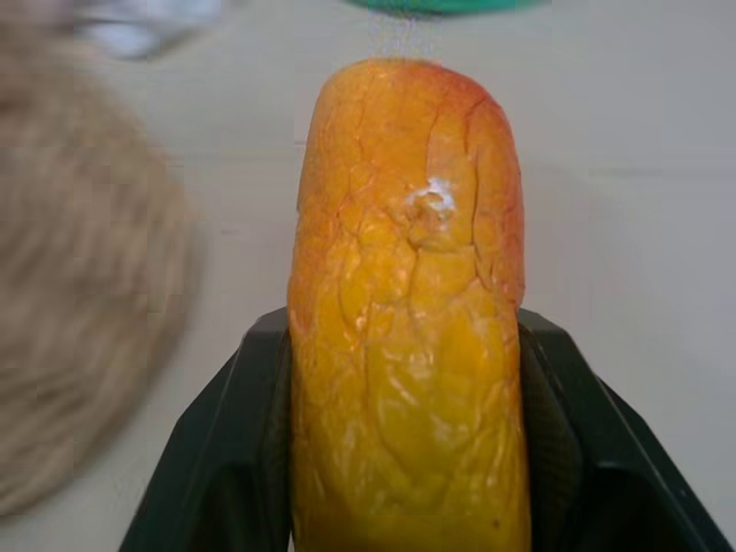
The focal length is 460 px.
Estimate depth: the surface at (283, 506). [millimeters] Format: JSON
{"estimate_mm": 62}

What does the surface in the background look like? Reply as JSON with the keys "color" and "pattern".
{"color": "off-white", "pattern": "plain"}

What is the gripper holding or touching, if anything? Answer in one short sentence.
The gripper is holding a wrinkled orange and yellow object that looks like a mango.

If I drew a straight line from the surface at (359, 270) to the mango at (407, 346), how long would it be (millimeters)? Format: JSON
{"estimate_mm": 14}

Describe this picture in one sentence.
A black gripper holds a wrinkled, orange-yellow fruit-like object above a pale surface, with a blurry brown woven-looking item at the left and a bit of green at the top edge.

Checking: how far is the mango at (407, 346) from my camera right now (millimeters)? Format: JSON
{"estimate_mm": 62}

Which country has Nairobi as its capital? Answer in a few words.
Kenya

